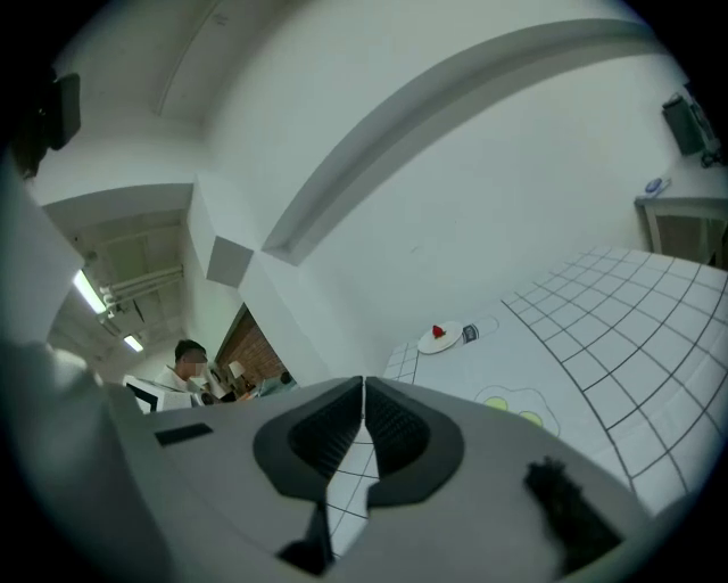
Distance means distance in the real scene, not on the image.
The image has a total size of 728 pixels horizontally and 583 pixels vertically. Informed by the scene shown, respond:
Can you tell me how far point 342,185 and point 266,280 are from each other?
57.6cm

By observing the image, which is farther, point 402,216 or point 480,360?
point 402,216

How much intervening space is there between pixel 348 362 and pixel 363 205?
0.771 meters

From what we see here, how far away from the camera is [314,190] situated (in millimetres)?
648

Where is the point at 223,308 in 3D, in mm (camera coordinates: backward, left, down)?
(-1395, 1383, 179)

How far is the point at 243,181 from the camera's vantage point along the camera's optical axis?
28.69 inches

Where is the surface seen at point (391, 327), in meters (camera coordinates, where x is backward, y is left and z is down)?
(-0.772, -0.120, 0.173)

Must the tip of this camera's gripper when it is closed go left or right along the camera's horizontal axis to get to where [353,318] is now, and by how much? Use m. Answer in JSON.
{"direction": "left", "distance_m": 0.055}

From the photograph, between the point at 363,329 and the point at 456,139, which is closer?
the point at 456,139

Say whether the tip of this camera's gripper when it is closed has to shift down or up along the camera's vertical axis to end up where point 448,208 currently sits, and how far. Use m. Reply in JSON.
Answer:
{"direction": "up", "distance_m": 0.334}

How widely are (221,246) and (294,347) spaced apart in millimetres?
630

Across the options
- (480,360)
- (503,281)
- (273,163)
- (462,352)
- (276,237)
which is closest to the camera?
(480,360)

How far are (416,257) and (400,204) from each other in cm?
21.1

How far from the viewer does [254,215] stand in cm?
75.2

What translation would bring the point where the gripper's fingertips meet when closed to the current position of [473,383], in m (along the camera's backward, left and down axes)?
(-0.172, -0.217, 0.129)

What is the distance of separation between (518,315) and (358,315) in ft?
2.111

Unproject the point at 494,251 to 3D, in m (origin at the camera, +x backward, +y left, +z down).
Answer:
(-0.506, -0.443, -0.133)

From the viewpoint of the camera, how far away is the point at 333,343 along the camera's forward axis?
874 mm

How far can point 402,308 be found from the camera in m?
0.722

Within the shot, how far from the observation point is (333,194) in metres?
0.698

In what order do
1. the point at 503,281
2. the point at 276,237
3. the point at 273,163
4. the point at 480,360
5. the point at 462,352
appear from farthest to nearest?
the point at 276,237 → the point at 273,163 → the point at 503,281 → the point at 462,352 → the point at 480,360

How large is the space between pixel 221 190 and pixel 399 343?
1309 mm

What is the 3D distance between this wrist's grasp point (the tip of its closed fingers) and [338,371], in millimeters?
800

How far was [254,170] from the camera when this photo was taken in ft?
2.227

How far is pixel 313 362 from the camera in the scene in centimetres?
81.8

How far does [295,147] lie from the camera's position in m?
0.553

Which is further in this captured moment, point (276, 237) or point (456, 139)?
point (276, 237)
